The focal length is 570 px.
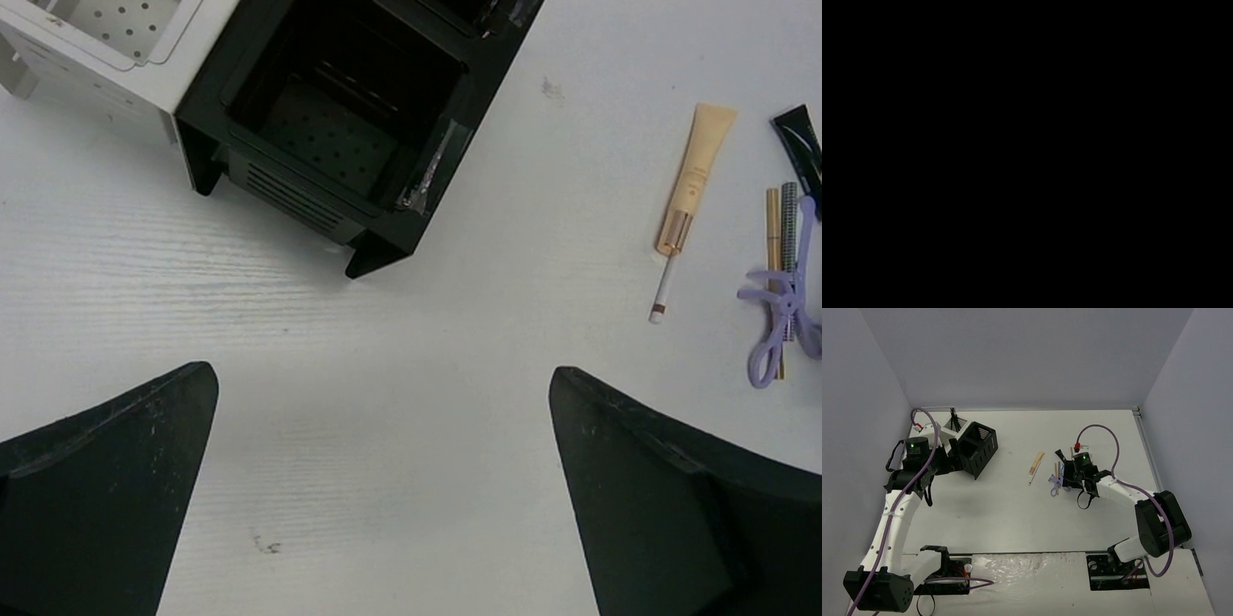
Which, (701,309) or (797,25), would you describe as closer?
(701,309)

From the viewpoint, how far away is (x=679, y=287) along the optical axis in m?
0.43

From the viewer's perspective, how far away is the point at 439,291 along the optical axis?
0.37m

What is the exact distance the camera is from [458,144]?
0.796 ft

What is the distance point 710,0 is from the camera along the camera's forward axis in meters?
0.45

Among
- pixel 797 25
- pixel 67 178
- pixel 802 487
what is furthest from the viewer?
pixel 797 25

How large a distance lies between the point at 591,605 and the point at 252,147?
37.3cm

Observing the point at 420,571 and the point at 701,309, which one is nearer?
the point at 420,571

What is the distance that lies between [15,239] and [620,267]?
0.38 metres

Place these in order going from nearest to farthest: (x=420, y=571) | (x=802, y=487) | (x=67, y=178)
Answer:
(x=802, y=487), (x=67, y=178), (x=420, y=571)

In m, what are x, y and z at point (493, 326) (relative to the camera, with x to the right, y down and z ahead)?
(0.055, 0.013, 0.384)

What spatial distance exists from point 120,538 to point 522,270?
1.071 feet

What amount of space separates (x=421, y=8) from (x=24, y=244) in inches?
9.66

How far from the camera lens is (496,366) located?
0.38m

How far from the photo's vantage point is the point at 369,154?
0.34m

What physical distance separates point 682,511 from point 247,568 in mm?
313

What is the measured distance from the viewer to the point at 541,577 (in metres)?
0.39

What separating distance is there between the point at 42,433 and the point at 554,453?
13.71 inches

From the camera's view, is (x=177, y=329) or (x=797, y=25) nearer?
(x=177, y=329)

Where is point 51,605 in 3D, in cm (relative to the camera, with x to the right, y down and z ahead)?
(-5.2, 4.3, 8.0)

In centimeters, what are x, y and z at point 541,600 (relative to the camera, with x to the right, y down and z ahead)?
(8.9, 19.9, 38.5)

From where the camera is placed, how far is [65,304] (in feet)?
1.02

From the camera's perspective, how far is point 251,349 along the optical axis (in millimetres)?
339
